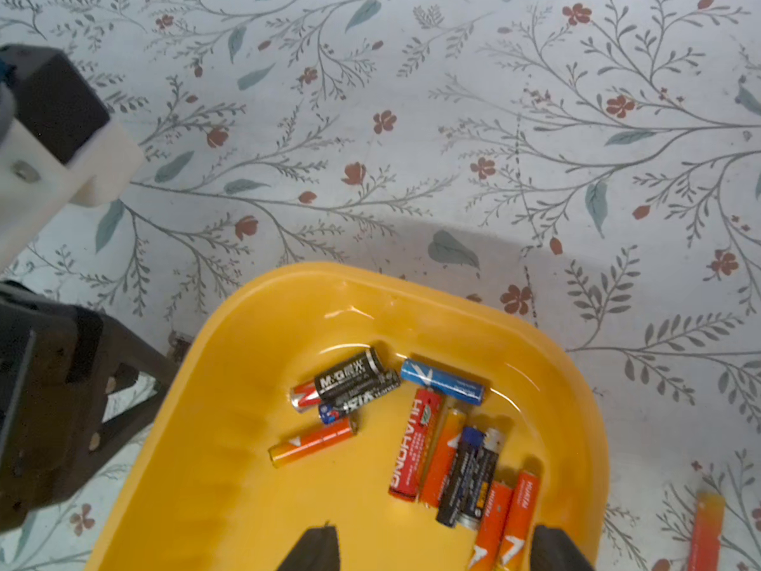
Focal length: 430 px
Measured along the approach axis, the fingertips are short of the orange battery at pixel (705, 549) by 6 cm.
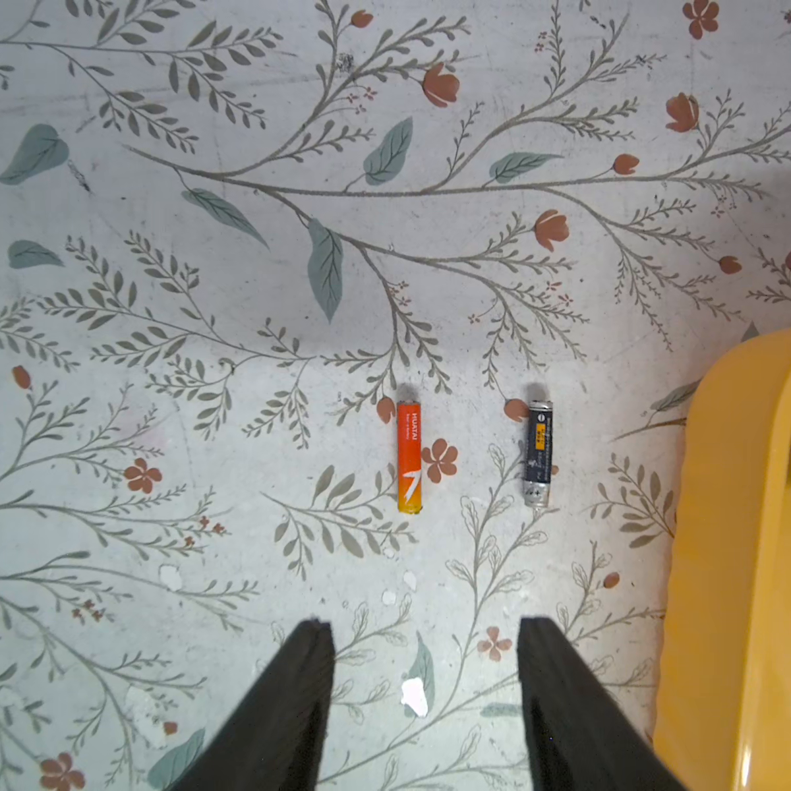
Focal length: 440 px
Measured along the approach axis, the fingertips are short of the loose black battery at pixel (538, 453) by 9 cm.
